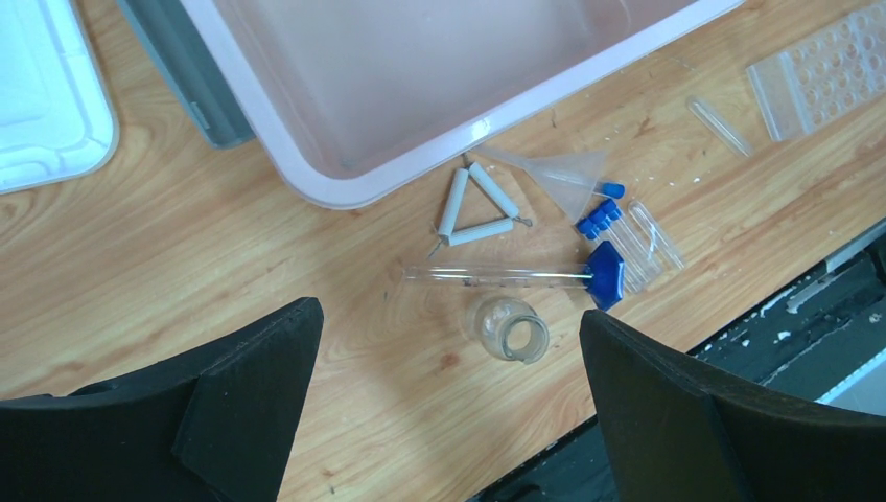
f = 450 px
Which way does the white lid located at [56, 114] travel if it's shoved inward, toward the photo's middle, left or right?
right
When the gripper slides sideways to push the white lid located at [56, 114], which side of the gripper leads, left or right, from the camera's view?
left
